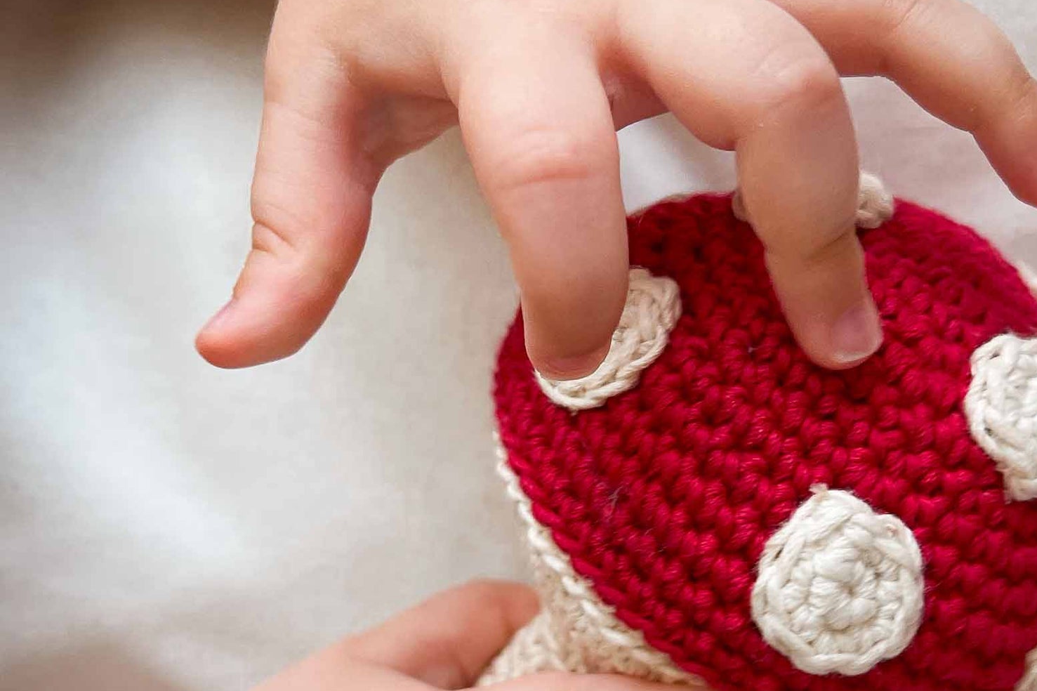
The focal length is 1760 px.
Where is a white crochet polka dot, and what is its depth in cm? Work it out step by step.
Position in the image: (839, 585)
Endpoints: (823, 673), (854, 496)
Size in the image = √((854 − 823)² + (673 − 496)²) = 180 px
Actual size ≈ 1.9 cm
Depth = focal length × actual size / size in the image = 1760 × 1.9 / 180 = 18.6 cm
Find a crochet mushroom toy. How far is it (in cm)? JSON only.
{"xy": [821, 494], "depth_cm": 18.5}
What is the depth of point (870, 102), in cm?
25.4
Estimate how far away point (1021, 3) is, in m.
0.25
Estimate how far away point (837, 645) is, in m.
0.18
